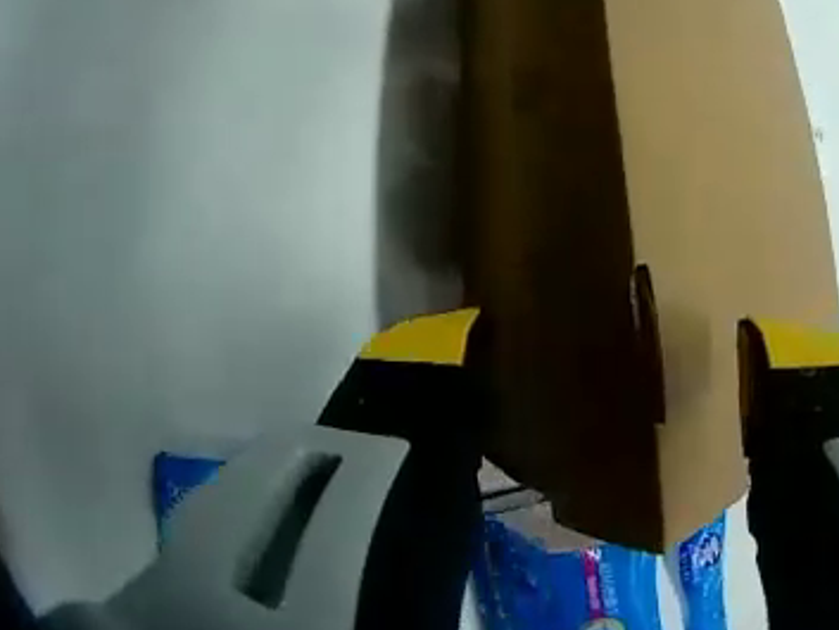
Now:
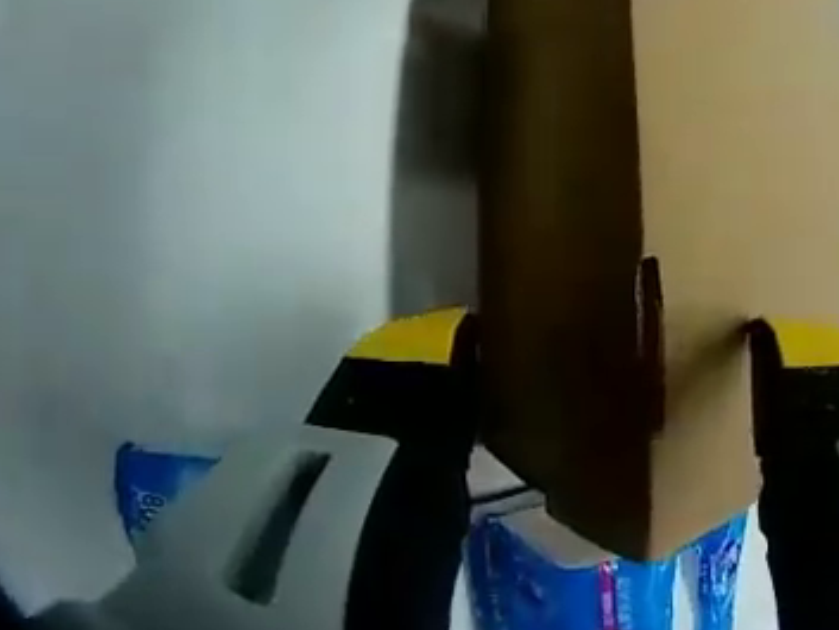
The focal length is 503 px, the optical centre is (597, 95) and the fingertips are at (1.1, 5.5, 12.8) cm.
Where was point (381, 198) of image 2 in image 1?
[368, 226]
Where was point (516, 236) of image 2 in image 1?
[505, 252]
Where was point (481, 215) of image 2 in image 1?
[465, 238]
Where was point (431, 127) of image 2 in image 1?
[412, 161]
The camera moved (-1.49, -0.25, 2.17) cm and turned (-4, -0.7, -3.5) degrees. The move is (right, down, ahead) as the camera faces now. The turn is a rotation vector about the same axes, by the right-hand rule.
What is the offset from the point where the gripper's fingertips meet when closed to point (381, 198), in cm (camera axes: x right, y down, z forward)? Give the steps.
Match in image 1: (368, 226)
Lens distortion: too large to triangulate
Depth ≈ 16.0 cm
Right of the camera ≈ -7.5 cm
Down from the camera ≈ 3.6 cm
From the fingertips = (right, down, depth) − fingertips = (-7.5, 3.6, 16.0) − (1.1, 5.5, 12.8) = (-8.6, -1.9, 3.2) cm
Between the fingers? no
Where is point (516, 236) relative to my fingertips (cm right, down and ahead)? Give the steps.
Match in image 1: (505, 252)
Lens distortion: too large to triangulate
Depth ≈ 14.8 cm
Right of the camera ≈ -2.5 cm
Down from the camera ≈ 4.3 cm
From the fingertips = (right, down, depth) − fingertips = (-2.5, 4.3, 14.8) − (1.1, 5.5, 12.8) = (-3.6, -1.2, 2.0) cm
Between the fingers? no
